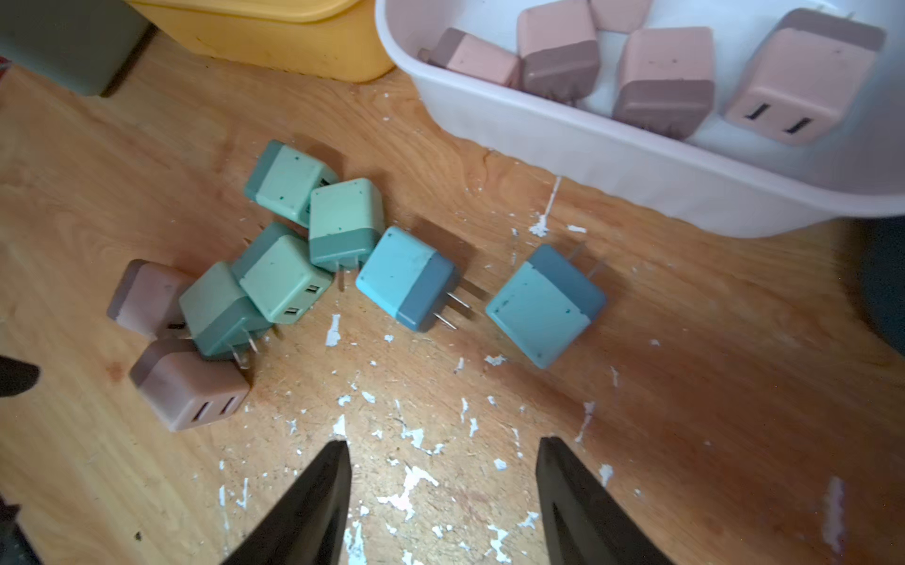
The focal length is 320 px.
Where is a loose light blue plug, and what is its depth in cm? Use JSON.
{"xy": [543, 308], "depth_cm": 15.3}
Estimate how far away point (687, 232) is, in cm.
17.1
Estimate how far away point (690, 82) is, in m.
0.156
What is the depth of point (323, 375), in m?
0.198
